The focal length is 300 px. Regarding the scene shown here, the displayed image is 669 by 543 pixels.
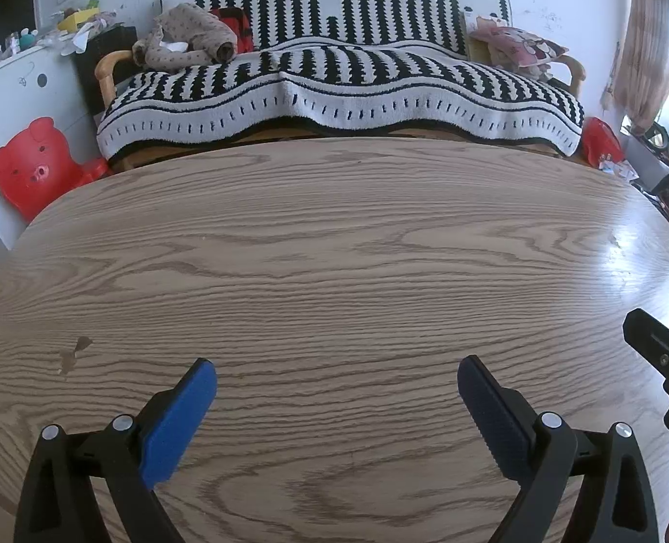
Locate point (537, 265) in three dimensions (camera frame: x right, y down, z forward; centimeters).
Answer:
(17.6, -0.6, 21.7)

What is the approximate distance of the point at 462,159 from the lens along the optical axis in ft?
1.095

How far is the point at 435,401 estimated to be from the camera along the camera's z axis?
15.1 cm

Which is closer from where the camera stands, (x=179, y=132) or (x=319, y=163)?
(x=319, y=163)

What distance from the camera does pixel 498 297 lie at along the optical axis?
0.648ft

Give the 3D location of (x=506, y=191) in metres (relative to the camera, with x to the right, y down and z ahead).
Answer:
(0.194, -0.091, 0.291)

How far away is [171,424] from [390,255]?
0.188 m

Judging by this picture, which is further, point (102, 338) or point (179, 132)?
point (179, 132)

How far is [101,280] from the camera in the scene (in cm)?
21.4

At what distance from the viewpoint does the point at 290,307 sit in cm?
19.5

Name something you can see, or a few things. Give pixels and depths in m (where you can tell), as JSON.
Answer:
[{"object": "small dark stain", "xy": [73, 351]}, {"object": "wooden table", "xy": [333, 251], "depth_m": 0.228}, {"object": "black-and-white striped blanket", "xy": [343, 82], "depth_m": 0.659}, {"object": "red bear-shaped stool", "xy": [34, 165]}]

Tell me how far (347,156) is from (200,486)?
33.5 centimetres

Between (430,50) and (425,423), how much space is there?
1.328 meters

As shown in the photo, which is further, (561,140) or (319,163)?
(561,140)

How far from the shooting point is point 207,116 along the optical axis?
0.677m

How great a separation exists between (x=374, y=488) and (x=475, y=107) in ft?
2.957

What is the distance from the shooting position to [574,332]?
0.172 m

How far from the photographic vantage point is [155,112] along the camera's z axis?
0.641 meters
